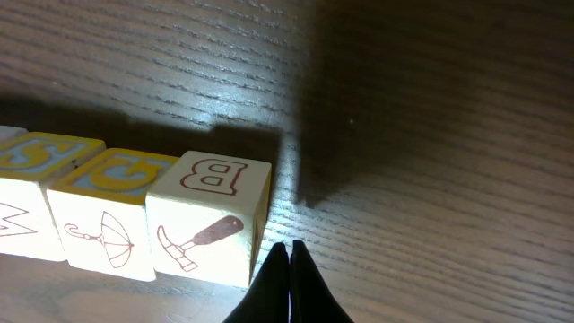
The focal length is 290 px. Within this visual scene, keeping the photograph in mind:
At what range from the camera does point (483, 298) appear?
0.12 meters

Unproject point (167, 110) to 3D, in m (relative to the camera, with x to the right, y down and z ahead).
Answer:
(-0.040, -0.017, 0.098)

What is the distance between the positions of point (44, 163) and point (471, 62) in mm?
129

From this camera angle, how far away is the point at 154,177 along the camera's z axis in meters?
0.09

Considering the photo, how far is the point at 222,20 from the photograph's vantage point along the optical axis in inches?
3.27

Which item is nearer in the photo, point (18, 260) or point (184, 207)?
point (184, 207)

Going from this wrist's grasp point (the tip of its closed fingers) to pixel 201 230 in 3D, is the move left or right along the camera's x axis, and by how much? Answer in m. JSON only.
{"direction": "left", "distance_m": 0.022}

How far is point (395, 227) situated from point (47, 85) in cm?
13.3

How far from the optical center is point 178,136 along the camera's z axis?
0.10 meters

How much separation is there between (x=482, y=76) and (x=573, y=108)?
0.090 ft

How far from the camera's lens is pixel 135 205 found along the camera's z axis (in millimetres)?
78

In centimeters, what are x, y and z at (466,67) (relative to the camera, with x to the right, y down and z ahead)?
(5.1, -2.6, 8.1)

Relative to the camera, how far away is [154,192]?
0.254ft

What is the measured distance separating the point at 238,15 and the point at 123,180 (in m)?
0.06

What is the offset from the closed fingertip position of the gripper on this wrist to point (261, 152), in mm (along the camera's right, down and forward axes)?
(-8, -37, 6)

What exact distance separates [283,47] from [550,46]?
0.232 feet

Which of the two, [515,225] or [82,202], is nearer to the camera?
[82,202]

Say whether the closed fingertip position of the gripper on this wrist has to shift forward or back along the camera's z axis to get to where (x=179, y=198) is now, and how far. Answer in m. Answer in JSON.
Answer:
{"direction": "back", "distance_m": 0.018}

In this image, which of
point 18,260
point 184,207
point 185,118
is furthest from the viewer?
point 18,260

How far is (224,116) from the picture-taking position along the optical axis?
0.10 m

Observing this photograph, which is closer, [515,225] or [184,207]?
[184,207]

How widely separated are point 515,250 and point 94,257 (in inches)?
5.63

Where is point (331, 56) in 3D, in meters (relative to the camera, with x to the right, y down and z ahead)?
(0.014, -0.030, 0.084)

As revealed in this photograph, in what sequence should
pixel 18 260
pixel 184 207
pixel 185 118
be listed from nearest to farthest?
1. pixel 184 207
2. pixel 185 118
3. pixel 18 260

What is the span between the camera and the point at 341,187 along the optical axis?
4.02 inches

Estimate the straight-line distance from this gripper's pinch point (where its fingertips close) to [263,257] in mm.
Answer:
28

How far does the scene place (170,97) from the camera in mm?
96
